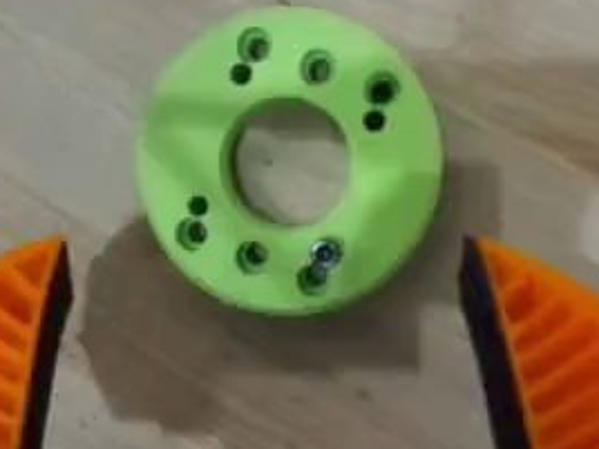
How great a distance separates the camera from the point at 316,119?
0.255 metres

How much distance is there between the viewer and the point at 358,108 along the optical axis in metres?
0.237

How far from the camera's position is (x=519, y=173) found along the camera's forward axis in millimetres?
256

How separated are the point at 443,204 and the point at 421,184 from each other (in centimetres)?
2.3

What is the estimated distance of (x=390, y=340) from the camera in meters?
0.261

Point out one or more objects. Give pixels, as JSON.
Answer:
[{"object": "lime-green ring", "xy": [289, 159]}]

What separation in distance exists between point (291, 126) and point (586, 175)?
0.091 meters

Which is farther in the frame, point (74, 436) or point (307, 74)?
point (74, 436)

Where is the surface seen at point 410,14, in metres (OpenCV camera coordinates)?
(0.034, -0.065, 0.256)

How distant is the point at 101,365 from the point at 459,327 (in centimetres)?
11.7

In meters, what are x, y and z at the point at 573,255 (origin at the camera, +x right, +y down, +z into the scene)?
(0.084, 0.010, 0.256)

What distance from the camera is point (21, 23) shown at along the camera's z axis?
10.36 inches

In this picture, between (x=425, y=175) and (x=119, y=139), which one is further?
(x=119, y=139)

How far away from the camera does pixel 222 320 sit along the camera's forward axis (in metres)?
0.264

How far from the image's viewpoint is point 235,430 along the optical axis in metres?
0.265

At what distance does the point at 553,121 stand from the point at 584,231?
0.035 metres

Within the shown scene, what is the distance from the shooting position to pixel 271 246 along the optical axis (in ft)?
0.788
